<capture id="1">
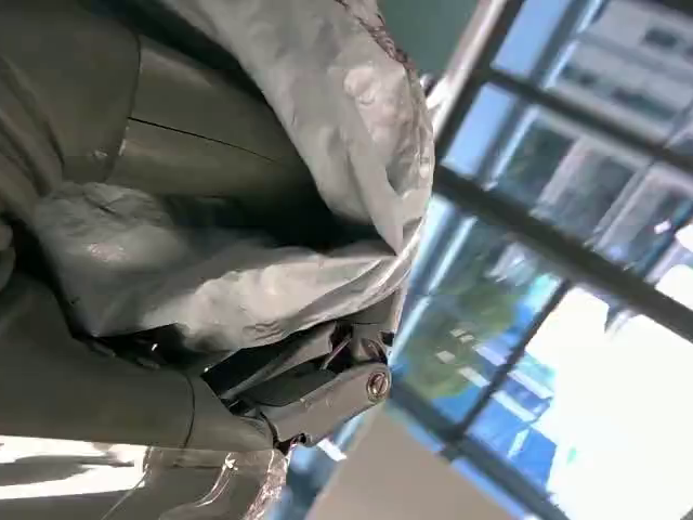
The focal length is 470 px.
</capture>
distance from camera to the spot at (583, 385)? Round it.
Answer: Around 2.7 m
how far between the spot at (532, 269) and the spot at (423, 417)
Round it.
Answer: Around 1.3 m
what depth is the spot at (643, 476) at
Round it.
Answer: Around 2.6 m
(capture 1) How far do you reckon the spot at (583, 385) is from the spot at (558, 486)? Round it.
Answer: Around 0.7 m
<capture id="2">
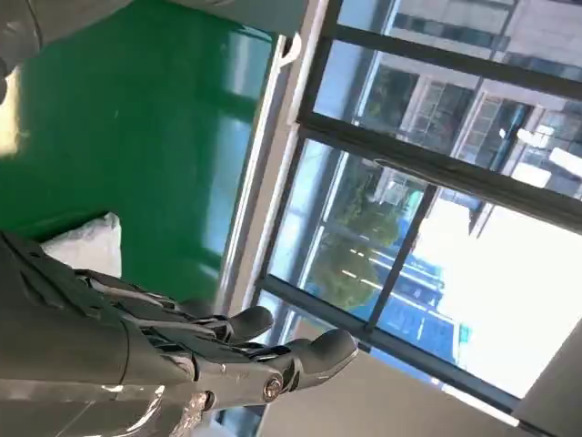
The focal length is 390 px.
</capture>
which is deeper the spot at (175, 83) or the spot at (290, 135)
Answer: The spot at (290, 135)
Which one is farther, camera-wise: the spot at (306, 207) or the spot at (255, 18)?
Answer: The spot at (306, 207)
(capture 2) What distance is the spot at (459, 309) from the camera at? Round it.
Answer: Around 3.0 m
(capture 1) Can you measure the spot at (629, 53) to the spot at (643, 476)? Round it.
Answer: Around 2.3 m
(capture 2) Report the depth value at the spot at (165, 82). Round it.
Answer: Around 0.6 m
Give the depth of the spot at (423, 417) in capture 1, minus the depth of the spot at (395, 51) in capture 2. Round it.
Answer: 0.6 m
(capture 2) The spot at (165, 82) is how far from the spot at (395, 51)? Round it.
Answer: Around 2.4 m
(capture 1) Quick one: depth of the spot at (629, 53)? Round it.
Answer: Around 2.4 m
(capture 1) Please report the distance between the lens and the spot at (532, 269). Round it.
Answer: Around 2.8 m
